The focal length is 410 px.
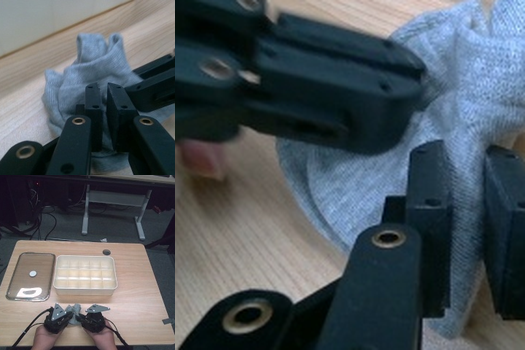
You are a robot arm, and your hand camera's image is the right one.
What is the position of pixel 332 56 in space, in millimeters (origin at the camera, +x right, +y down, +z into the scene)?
(-4, -27, 95)

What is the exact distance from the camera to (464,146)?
0.085 meters

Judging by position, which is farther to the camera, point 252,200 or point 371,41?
point 252,200

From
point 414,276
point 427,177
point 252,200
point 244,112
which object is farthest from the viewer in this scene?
point 252,200

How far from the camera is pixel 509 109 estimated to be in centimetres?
8.0

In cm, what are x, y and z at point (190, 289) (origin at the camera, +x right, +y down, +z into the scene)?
(-5.1, 3.7, 14.6)

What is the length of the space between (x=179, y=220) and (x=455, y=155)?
11.8 cm

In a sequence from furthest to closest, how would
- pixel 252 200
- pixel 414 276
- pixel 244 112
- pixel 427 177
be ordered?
pixel 252 200
pixel 244 112
pixel 427 177
pixel 414 276

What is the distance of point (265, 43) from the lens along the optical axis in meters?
0.097

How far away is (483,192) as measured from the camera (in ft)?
0.272

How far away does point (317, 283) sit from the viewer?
12.3 cm

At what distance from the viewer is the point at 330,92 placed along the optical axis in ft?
0.293

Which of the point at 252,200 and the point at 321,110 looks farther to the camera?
the point at 252,200

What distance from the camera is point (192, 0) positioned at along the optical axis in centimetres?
10.9

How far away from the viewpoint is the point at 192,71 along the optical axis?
0.309 ft

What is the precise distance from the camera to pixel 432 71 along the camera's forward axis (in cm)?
9.8

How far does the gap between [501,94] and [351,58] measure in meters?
0.036

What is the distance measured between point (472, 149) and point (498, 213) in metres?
0.017

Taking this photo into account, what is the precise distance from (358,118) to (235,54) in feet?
0.149

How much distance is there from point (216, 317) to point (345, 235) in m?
0.048

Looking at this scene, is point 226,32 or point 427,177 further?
point 226,32

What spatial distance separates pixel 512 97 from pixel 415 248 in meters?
0.038

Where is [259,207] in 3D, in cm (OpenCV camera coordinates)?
(-3.1, 1.1, 15.2)
